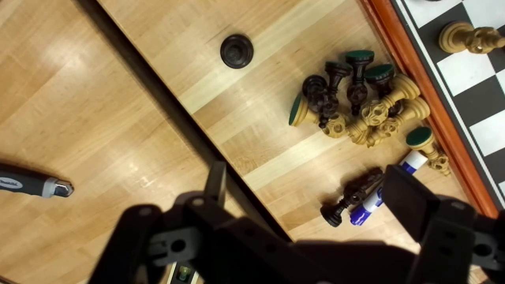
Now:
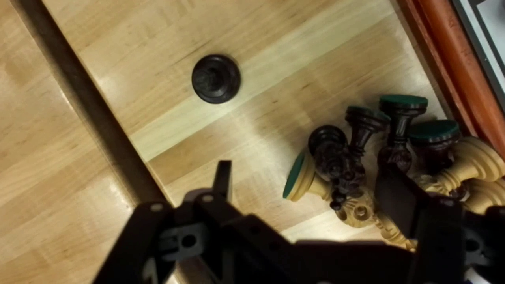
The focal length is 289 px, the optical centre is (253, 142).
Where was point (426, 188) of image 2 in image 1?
[373, 108]
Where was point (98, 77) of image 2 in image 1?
[151, 57]
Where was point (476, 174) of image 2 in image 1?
[403, 96]
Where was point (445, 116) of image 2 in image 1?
[387, 61]
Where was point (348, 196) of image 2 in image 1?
[329, 119]
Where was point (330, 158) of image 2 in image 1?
[316, 96]
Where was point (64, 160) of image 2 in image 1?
[132, 120]
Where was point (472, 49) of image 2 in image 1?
[399, 19]
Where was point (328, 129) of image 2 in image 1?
[314, 78]
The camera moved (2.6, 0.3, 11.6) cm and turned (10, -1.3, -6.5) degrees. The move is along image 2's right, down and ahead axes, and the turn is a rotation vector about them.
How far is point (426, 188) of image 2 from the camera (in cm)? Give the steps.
In image 1: (373, 108)
Lens distortion: small
With the camera's turn undone = (373, 108) rotated by (-10, 1.3, 6.5) degrees = (381, 173)
Shift in x = 381 - 426 = -45 px
Pixels from centre = 381 - 253 = 128 px
Depth = (focal length * move right - pixels from centre * move ahead) / shift = (289 * 2.6 - 128 * 11.6) / (-45) = (751.4 - 1484.8) / (-45) = -733.4 / (-45) = 16.3 cm
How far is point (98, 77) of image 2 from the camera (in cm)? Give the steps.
In image 1: (151, 57)
Lens distortion: small
With the camera's turn undone = (151, 57) rotated by (-10, 1.3, 6.5) degrees = (169, 100)
Shift in x = 169 - 98 = 71 px
Pixels from centre = 169 - 253 = -84 px
Depth = (focal length * move right - pixels from centre * move ahead) / shift = (289 * 2.6 - (-84) * 11.6) / 71 = (751.4 - (-974.4)) / 71 = 1725.8 / 71 = 24.3 cm
